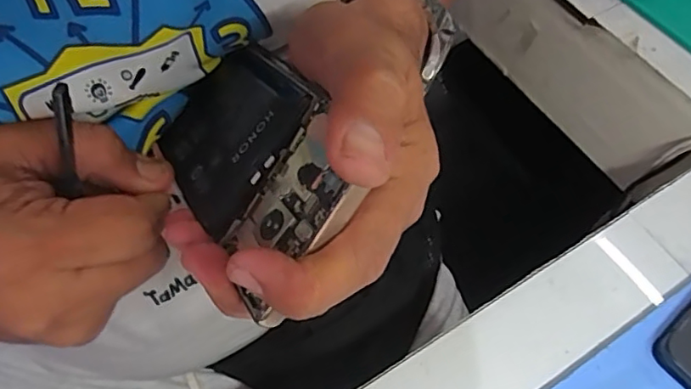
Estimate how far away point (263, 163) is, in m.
0.229
